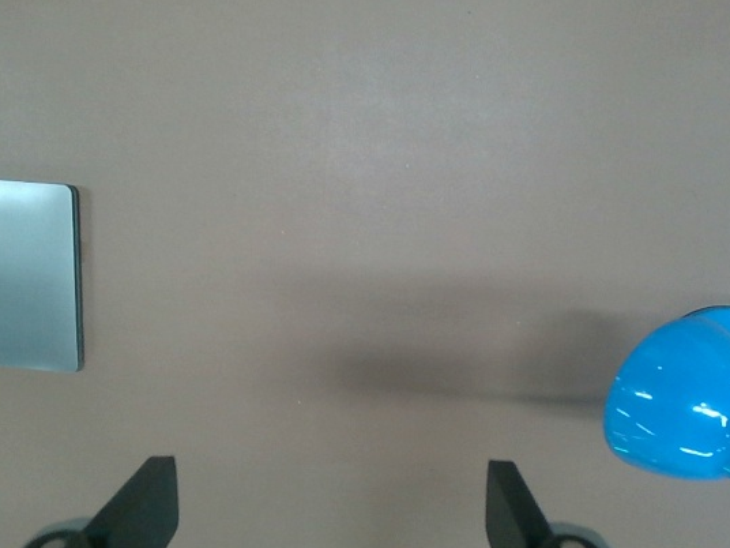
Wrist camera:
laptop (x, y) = <4, 274>
